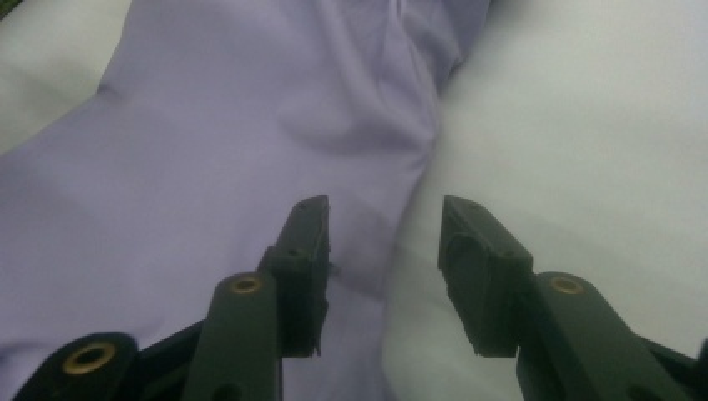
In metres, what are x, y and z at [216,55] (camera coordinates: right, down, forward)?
(-0.070, -0.074, 0.184)

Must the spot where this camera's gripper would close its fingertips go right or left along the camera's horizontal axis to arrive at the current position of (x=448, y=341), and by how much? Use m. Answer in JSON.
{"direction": "right", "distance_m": 0.024}

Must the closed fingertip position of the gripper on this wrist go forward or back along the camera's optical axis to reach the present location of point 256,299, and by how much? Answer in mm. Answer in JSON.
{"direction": "back", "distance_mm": 48}

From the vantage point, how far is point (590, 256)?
0.410 feet

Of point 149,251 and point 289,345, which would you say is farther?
point 149,251

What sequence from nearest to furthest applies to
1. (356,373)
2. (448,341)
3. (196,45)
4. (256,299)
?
(256,299)
(356,373)
(448,341)
(196,45)

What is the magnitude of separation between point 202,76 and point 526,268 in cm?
17.8

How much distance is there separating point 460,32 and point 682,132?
9.6cm

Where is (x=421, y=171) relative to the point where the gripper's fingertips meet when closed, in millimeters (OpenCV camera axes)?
(17, -18, 25)

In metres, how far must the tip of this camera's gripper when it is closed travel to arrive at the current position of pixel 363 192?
0.026

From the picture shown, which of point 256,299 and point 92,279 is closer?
point 256,299

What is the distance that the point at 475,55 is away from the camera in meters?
0.172

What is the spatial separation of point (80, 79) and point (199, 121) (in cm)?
12.4

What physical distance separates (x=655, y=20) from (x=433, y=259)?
0.145 m

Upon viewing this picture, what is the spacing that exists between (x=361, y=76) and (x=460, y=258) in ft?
0.321

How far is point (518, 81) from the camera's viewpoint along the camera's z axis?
0.161 m

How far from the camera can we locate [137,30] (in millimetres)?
192

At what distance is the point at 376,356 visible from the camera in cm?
11.4

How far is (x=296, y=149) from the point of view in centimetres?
16.3

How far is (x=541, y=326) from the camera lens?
6.1cm

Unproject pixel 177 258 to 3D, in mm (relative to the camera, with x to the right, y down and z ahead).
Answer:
(-75, 25, 155)

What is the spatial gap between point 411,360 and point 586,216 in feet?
0.267

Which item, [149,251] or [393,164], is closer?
[393,164]

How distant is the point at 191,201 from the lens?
0.167m

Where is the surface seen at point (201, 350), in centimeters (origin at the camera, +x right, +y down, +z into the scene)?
(-2.3, 2.2, 5.4)

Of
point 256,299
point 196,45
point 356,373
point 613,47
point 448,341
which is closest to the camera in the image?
point 256,299

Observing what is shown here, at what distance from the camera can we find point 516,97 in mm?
158
